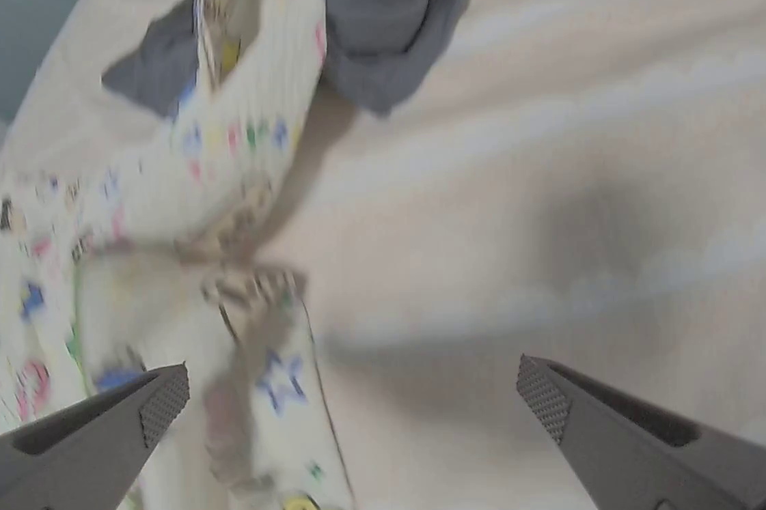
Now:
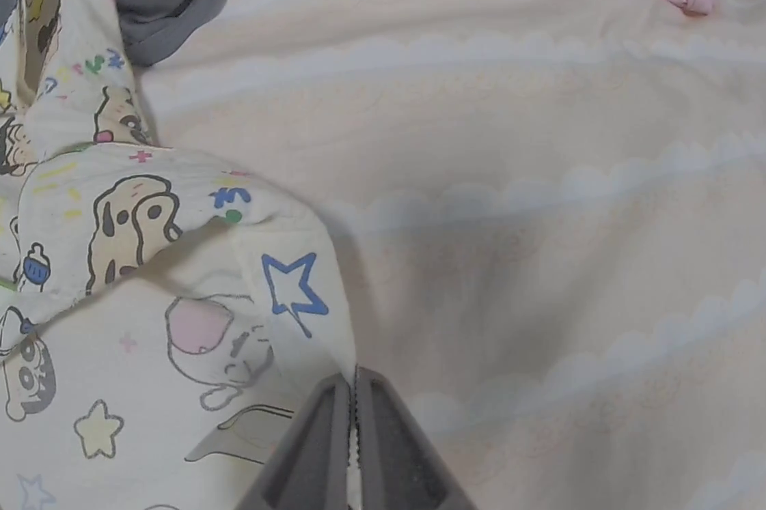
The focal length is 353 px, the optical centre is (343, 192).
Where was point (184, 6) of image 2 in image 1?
[412, 42]
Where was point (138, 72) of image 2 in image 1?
[382, 120]
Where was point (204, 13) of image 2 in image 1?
[437, 49]
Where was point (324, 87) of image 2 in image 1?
[618, 124]
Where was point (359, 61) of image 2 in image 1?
[640, 91]
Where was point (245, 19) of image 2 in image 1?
[490, 51]
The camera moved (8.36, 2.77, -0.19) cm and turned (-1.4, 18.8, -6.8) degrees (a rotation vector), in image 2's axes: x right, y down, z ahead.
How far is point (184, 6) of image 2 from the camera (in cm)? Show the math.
In image 1: (412, 42)
Lens distortion: too large to triangulate
Depth ≈ 18.8 cm
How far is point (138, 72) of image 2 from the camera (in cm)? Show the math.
In image 1: (382, 120)
Lens distortion: too large to triangulate
Depth ≈ 18.1 cm
